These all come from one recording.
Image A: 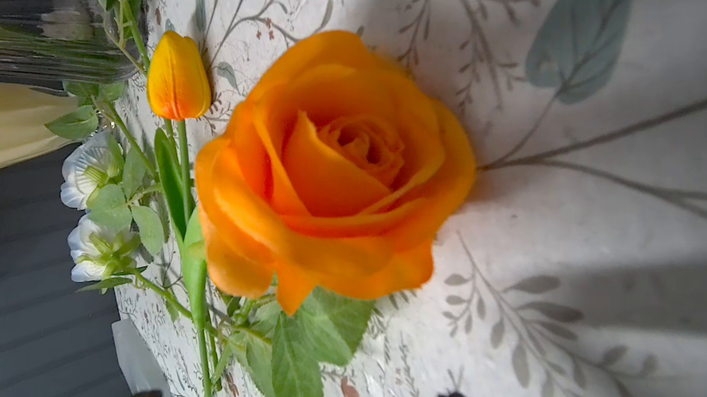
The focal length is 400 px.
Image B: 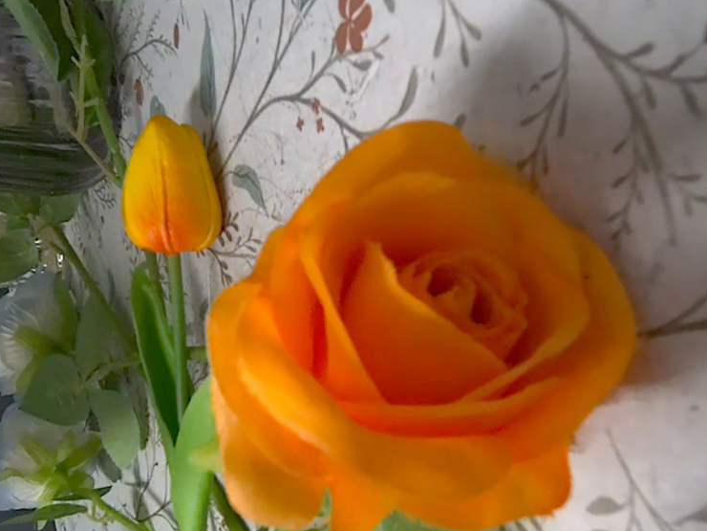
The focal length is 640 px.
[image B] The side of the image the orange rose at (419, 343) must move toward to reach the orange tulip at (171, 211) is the left.
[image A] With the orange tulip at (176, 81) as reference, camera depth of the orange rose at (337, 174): closer.
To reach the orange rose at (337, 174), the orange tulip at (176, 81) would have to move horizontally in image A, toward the right.
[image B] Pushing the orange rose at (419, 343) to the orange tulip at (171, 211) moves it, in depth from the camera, farther
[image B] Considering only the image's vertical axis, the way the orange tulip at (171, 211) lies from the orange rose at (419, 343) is up.
